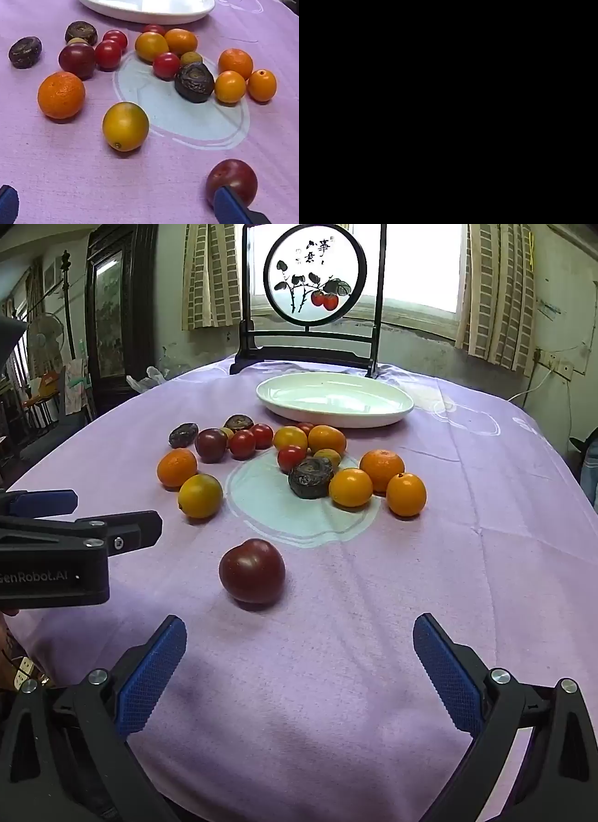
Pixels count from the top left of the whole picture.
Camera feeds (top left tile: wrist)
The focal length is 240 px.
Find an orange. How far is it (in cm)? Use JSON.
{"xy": [61, 95], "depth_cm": 20.0}
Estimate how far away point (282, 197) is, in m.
0.17
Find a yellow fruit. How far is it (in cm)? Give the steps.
Position in the image: (126, 125)
Endpoints: (112, 148), (137, 105)
Size in the image = sqrt((137 - 112)^2 + (148 - 105)^2) = 50 px
Physical size: about 3.9 cm
Distance from the camera = focal length * physical size / size in the image = 240 * 3.9 / 50 = 18.7 cm
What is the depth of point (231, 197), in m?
0.09
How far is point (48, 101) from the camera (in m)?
0.20
